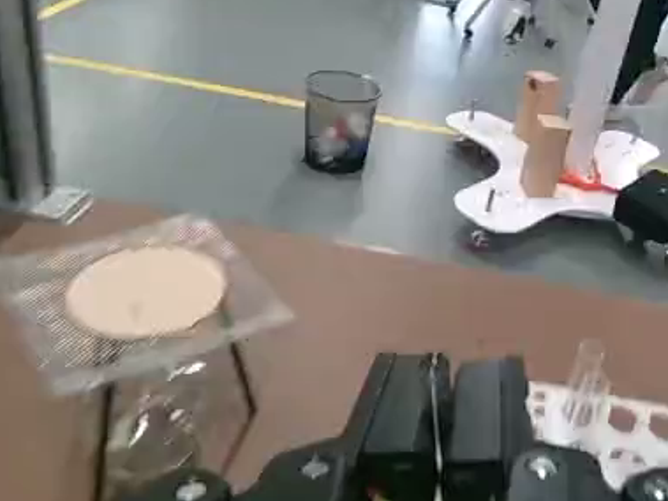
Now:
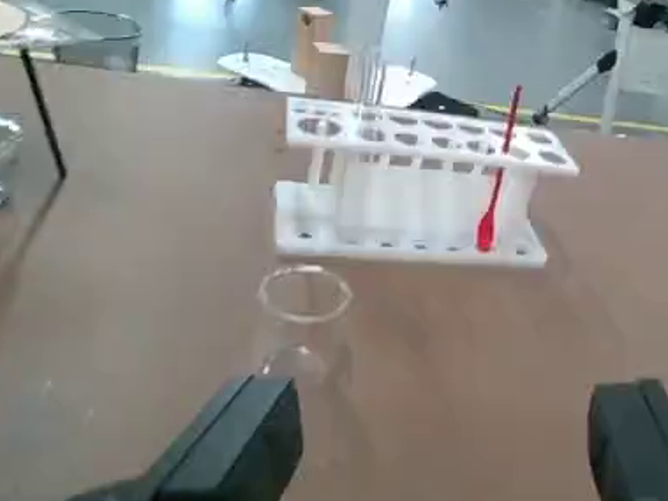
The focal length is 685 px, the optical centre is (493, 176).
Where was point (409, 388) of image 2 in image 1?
out of view
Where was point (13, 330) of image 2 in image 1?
out of view
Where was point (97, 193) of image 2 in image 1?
[282, 443]
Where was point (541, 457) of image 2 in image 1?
out of view
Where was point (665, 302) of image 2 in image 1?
out of view
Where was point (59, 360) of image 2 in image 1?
out of view
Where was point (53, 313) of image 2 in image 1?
out of view
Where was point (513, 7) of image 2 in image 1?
out of view
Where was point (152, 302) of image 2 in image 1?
out of view
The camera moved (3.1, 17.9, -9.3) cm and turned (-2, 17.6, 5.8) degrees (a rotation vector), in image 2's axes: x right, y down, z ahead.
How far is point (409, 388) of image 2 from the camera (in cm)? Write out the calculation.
Match in image 1: out of view, so can't triangulate
Estimated depth ≈ 41.4 cm
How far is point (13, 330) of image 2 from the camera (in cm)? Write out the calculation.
Match in image 1: out of view, so can't triangulate
Estimated depth ≈ 37.7 cm
